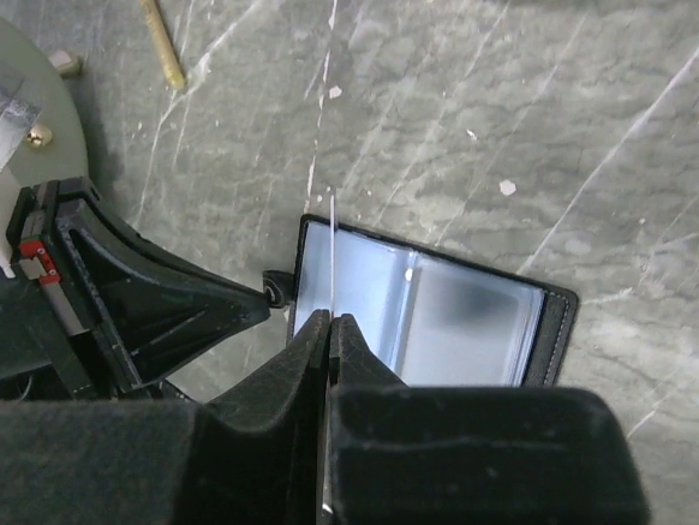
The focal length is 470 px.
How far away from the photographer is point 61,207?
0.662 feet

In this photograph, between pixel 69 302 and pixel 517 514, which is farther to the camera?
pixel 69 302

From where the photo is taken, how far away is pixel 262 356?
33.3 cm

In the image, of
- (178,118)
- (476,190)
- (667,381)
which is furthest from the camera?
(178,118)

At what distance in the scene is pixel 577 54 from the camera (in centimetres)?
18.9

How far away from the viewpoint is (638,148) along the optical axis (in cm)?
18.0

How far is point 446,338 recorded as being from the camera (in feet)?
0.760

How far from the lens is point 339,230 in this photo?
10.56 inches

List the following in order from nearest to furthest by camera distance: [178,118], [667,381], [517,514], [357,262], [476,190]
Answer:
[517,514]
[667,381]
[476,190]
[357,262]
[178,118]

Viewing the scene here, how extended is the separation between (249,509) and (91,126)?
474 millimetres

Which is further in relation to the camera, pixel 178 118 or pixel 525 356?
pixel 178 118

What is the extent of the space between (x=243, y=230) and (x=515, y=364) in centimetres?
19.9

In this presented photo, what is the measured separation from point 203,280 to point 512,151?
0.547 ft

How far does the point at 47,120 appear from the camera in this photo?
0.384 m

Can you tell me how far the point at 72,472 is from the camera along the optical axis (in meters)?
0.031

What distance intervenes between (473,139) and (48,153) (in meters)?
0.345

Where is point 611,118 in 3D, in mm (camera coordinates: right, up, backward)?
(103, 57, -184)

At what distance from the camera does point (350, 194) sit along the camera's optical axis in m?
0.266

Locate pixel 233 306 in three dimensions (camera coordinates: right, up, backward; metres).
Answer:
(-0.064, -0.025, -0.263)

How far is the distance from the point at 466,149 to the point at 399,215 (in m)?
0.049

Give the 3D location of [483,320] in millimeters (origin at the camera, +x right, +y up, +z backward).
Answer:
(62, -27, -218)

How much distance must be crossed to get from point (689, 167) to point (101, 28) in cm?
44.3

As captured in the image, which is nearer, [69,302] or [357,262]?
[69,302]
